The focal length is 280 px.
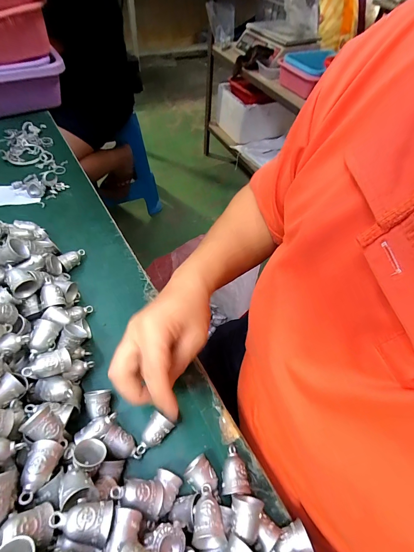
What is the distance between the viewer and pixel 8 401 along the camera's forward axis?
23.3 cm

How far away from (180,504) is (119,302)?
219mm

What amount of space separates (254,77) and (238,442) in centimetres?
120.8

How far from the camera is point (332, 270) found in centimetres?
18.6

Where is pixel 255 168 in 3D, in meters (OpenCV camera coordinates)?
(0.252, -0.557, 1.452)

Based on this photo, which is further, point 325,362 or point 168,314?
point 168,314

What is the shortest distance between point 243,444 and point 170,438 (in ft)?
0.23

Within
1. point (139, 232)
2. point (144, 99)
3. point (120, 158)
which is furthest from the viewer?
point (144, 99)

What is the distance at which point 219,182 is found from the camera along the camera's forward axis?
1497 mm

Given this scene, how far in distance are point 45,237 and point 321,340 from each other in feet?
1.23

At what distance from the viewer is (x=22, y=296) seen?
296 millimetres

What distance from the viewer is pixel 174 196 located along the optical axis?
4.816 feet

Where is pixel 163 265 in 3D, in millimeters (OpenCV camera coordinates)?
(-97, -22, 619)

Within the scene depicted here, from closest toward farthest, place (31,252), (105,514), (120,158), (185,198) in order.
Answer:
(105,514) → (31,252) → (120,158) → (185,198)

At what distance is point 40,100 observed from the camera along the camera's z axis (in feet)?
1.97

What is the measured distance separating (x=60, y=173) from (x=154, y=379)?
44.7cm

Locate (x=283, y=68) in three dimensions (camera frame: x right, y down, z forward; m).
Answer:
(0.270, -0.730, 0.990)

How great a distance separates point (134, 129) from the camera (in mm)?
1086

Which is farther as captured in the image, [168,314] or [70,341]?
[70,341]

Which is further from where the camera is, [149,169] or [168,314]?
[149,169]

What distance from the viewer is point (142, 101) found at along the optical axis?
5.333 ft

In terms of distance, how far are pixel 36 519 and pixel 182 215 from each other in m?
1.28

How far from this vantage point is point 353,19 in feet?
5.06
